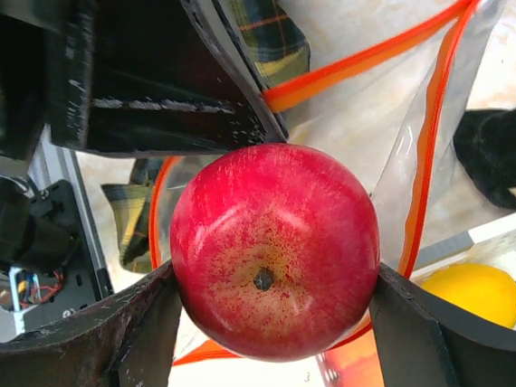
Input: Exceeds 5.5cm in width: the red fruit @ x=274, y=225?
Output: yes
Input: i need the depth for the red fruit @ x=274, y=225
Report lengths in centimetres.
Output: Looks like 10.8cm.
